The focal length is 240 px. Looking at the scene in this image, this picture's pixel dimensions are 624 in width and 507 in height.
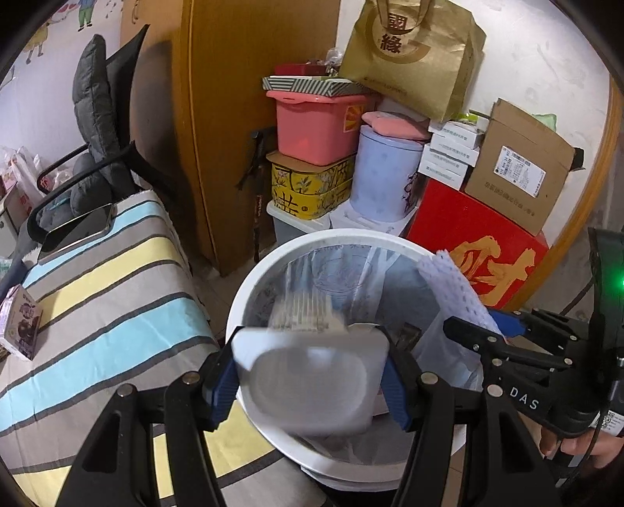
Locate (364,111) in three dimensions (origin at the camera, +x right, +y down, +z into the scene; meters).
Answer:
(0.162, -0.458, 0.581)

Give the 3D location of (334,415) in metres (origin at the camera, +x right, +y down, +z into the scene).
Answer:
(0.011, 0.066, 0.094)

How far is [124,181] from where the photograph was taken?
38.9 centimetres

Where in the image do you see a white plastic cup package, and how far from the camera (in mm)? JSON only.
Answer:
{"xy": [308, 374], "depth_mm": 89}

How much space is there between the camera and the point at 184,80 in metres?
0.355

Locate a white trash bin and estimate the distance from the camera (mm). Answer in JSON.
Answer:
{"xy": [250, 289], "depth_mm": 196}

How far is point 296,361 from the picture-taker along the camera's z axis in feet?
0.291

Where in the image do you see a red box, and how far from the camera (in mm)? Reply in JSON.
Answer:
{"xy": [476, 242], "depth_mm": 524}

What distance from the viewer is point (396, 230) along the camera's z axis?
64.5cm

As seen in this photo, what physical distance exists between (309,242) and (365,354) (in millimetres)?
168

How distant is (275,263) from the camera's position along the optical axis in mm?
220

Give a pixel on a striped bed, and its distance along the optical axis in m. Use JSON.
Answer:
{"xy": [109, 281], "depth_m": 0.190}

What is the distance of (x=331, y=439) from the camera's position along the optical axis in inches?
6.06

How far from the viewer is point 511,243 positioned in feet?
1.481

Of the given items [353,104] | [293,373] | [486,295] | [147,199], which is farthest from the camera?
[486,295]

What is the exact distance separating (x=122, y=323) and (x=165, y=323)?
4.8 centimetres

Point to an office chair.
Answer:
[101, 137]

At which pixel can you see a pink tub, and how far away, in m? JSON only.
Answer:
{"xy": [316, 125], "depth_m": 0.522}

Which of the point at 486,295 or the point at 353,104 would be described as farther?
the point at 486,295

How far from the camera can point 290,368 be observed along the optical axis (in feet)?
0.292

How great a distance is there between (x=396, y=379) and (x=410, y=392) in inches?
0.41

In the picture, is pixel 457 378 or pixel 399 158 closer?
pixel 457 378

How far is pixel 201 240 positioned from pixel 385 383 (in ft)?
2.431
